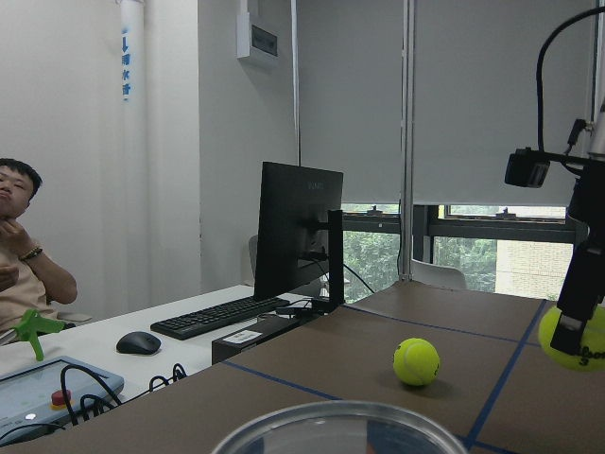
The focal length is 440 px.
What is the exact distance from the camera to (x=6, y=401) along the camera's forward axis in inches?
29.20

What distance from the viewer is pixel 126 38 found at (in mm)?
2334

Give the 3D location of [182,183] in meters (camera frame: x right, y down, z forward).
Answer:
(-0.657, -0.247, 2.410)

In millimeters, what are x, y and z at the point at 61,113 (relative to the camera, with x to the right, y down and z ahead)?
(-1312, -632, 2387)

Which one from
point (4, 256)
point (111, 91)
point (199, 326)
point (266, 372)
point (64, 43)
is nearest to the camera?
point (266, 372)

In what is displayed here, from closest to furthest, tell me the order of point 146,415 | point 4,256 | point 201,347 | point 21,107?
point 146,415 → point 201,347 → point 4,256 → point 21,107

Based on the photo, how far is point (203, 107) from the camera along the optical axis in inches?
92.34

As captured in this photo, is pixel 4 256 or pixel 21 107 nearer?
pixel 4 256

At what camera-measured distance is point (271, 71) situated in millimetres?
2802

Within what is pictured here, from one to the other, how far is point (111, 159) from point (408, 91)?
1.888 m

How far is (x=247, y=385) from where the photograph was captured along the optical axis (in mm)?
644

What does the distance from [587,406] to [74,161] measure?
101.41 inches

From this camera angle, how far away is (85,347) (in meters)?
1.067

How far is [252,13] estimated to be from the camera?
8.310 feet

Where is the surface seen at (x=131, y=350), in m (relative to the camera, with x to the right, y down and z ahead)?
(-0.402, 0.286, 1.032)

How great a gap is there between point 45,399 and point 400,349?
1.988 feet

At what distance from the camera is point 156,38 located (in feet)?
7.912

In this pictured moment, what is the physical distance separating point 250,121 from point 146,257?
101.0cm

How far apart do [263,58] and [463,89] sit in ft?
3.884

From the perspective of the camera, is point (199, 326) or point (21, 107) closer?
point (199, 326)

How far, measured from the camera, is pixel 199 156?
7.690 feet

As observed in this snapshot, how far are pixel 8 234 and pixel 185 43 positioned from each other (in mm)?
1365

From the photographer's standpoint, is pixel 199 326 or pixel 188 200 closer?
pixel 199 326
